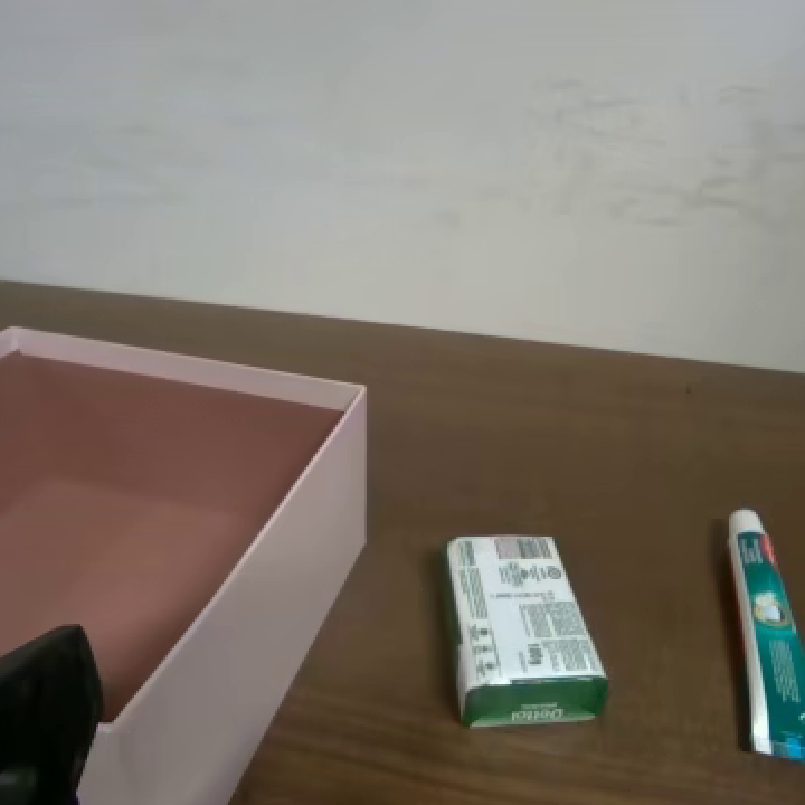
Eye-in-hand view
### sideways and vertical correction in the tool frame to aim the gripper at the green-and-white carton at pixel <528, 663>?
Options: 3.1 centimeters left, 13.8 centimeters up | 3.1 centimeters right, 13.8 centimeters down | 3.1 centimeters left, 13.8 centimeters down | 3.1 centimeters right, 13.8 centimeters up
3.1 centimeters right, 13.8 centimeters down

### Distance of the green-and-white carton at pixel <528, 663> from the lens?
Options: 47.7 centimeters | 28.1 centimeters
28.1 centimeters

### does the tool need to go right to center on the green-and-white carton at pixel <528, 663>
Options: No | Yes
Yes

